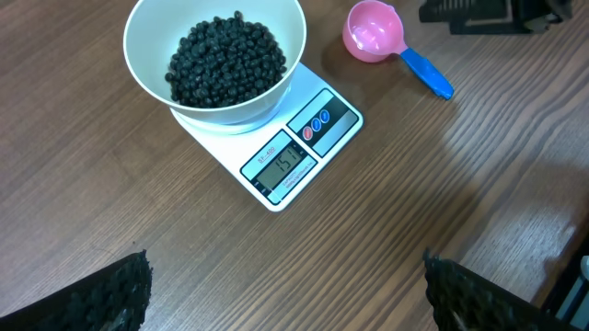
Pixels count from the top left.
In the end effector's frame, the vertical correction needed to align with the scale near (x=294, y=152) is 5.8 centimeters down.
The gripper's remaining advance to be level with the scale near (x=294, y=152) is 23.0 centimeters.
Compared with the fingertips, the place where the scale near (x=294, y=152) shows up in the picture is higher.
